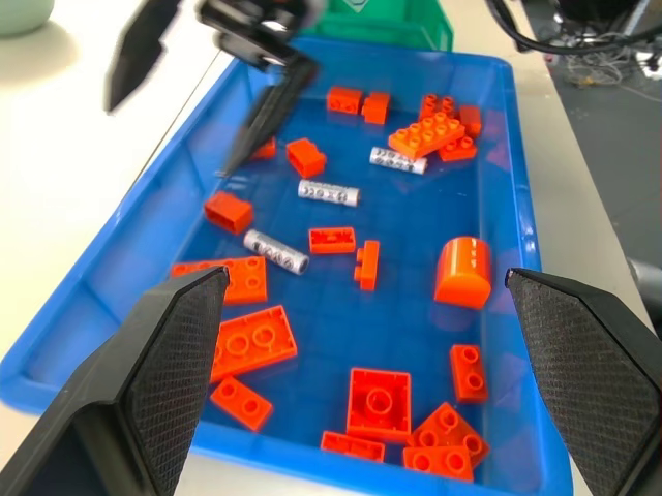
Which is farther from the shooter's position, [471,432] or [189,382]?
[471,432]

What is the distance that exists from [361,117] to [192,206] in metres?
0.175

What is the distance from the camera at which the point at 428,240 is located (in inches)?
11.05

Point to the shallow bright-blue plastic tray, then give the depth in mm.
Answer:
(102,291), 207 mm

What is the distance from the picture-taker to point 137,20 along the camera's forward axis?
0.214m

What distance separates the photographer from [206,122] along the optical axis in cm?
28.1

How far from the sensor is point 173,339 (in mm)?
70

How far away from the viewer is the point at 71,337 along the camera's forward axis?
0.191 m

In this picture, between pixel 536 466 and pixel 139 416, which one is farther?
pixel 536 466

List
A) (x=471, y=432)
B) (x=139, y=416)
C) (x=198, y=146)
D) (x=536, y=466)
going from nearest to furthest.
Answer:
(x=139, y=416) → (x=536, y=466) → (x=471, y=432) → (x=198, y=146)

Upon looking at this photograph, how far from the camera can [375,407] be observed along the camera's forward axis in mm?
196

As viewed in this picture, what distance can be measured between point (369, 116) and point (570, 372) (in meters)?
0.317

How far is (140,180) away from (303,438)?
167 mm

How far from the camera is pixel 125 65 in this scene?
21.4 cm

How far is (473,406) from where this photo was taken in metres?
0.206

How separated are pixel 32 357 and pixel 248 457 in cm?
10.4

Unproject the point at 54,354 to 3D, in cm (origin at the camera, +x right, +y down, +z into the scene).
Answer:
(-12.5, 4.8, 18.1)

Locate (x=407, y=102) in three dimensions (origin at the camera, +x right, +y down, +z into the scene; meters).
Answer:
(0.069, -0.135, 0.371)
